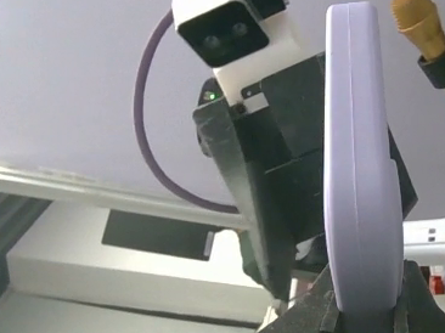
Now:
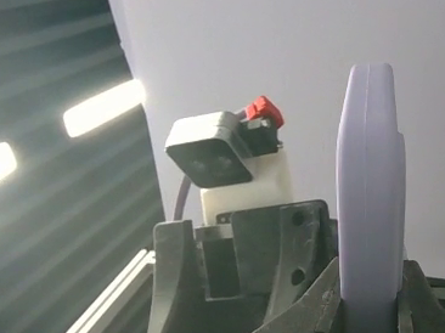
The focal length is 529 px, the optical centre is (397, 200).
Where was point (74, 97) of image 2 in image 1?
out of view
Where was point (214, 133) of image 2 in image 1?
moved
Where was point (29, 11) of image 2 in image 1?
out of view
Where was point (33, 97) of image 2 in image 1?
out of view
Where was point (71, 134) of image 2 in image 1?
out of view
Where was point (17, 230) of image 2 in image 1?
out of view
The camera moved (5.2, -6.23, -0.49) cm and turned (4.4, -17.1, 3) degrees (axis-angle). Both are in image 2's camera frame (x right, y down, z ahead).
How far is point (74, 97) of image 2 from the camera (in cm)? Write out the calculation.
Same point in image 1: out of view, so can't triangulate
Estimated depth ≈ 235.8 cm
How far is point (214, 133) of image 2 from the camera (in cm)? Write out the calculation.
Same point in image 1: it moved, so can't triangulate
Estimated depth ≈ 29.9 cm
